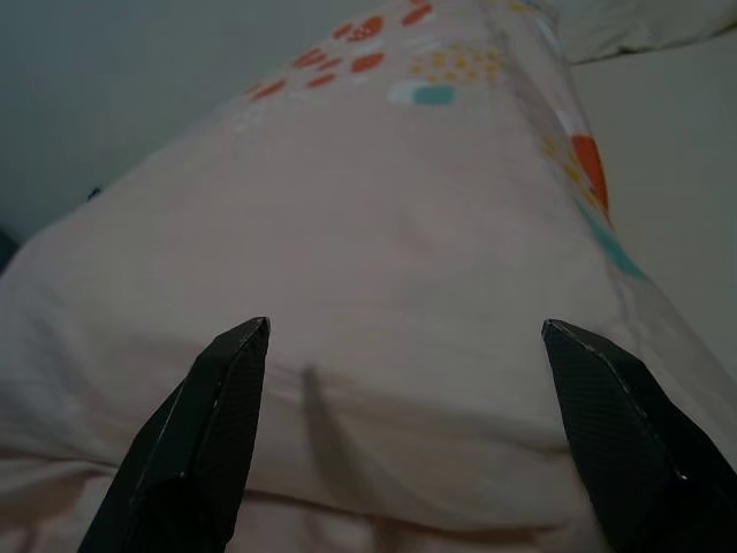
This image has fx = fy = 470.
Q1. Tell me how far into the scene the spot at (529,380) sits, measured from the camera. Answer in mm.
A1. 117 mm

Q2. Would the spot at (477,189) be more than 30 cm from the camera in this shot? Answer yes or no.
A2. no

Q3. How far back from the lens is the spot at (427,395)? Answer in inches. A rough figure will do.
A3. 5 in

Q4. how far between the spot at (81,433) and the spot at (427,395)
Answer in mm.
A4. 155 mm

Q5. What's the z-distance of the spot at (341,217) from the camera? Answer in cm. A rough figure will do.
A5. 18 cm

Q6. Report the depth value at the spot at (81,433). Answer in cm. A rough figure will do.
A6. 19 cm

